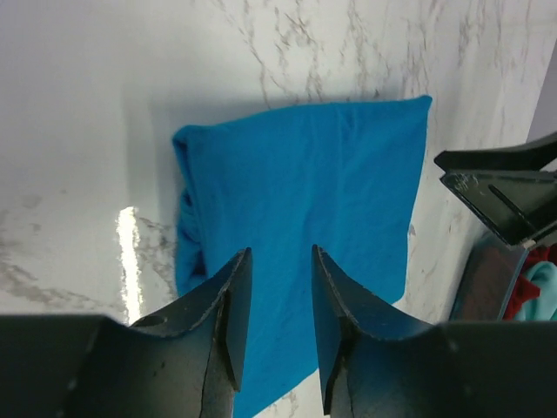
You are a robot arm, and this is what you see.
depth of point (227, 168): 17.6 centimeters
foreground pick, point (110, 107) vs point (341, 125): Point (110, 107)
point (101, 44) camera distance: 14.3 centimeters
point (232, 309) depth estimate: 9.3 centimeters
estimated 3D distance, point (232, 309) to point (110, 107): 11.4 centimeters
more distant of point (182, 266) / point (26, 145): Point (182, 266)
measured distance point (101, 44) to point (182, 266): 11.8 centimeters
